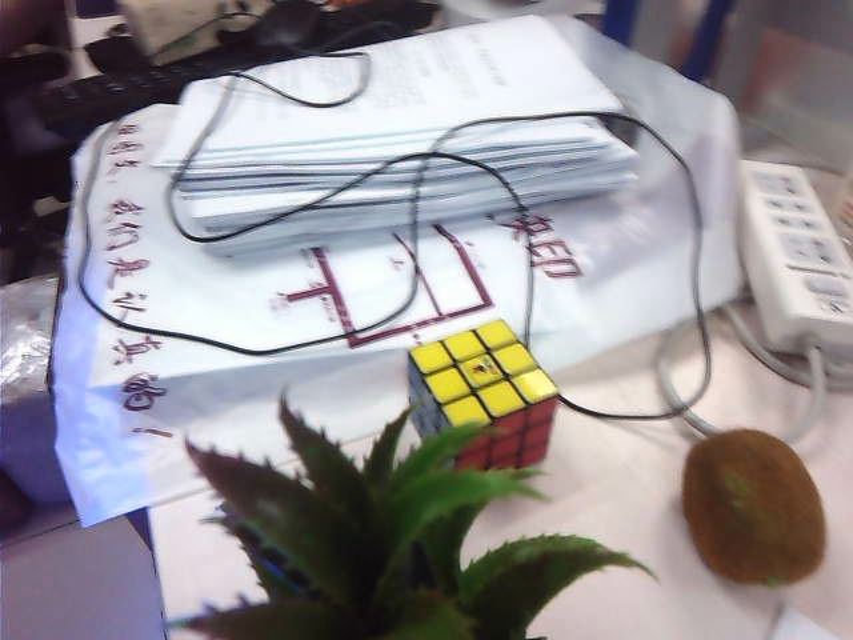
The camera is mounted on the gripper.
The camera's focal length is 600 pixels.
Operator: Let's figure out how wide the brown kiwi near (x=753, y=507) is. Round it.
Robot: A grasp on the brown kiwi near (x=753, y=507) requires a jaw opening of about 6 centimetres.
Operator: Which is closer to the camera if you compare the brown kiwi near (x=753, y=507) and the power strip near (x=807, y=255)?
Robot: Weighing the brown kiwi near (x=753, y=507) against the power strip near (x=807, y=255) for camera distance, the nearer is the brown kiwi.
